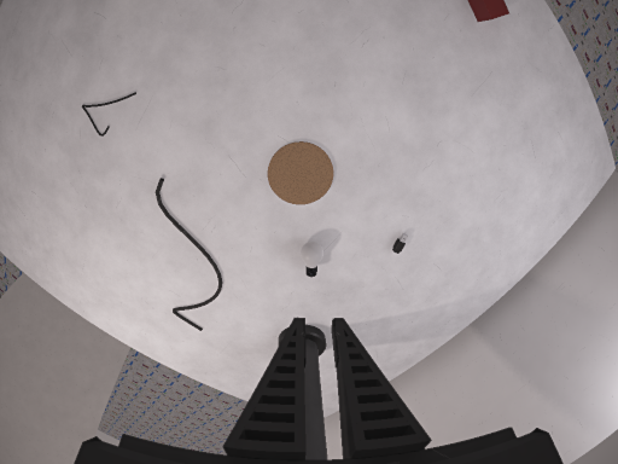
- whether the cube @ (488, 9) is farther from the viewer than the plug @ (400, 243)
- No
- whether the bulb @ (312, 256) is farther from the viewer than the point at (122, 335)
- No
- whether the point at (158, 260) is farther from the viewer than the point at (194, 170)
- Yes
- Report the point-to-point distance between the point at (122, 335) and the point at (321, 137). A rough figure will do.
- About 57 cm
